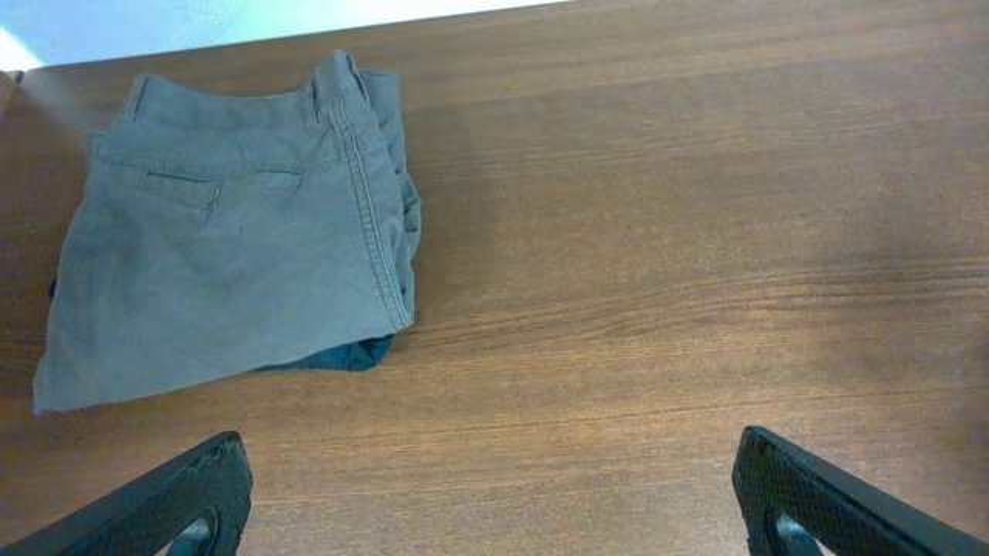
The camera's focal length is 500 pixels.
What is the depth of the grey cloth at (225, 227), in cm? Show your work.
Real span ~ 25.3 cm
Opposite edges: (63, 247), (419, 204)
Span in the image = sqrt((419 - 63)**2 + (247 - 204)**2) = 359 px
Distance from the camera = focal length * real span / span in the image = 500 * 25.3 / 359 = 35.2 cm
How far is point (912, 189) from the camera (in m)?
0.439
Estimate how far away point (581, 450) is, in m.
0.361
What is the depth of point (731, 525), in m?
0.332
